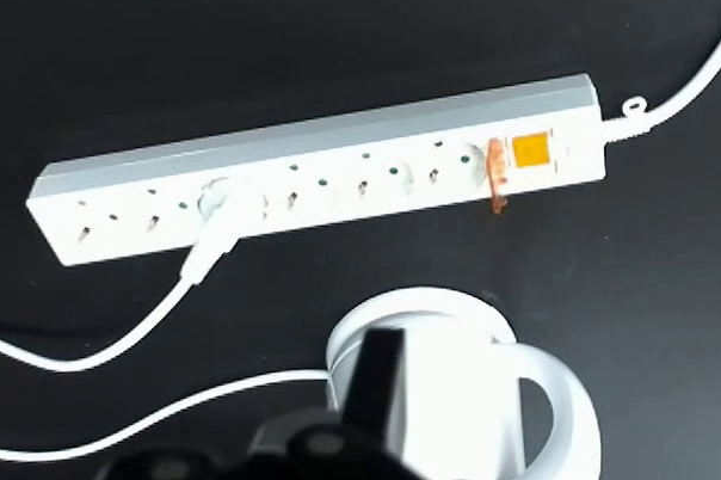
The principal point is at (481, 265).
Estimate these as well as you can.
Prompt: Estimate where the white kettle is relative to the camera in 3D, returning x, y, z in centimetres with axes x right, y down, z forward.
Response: (-1.4, 9.4, 51.1)

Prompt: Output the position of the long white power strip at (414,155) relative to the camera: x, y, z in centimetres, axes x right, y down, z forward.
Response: (-3.8, -6.2, 49.3)

